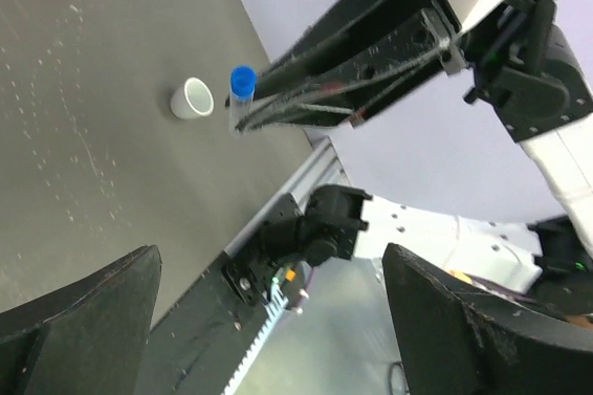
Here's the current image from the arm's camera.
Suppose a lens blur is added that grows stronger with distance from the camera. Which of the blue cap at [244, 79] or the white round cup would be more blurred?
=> the white round cup
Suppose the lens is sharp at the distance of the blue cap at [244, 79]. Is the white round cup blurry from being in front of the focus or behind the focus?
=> behind the focus
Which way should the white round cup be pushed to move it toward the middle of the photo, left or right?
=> right
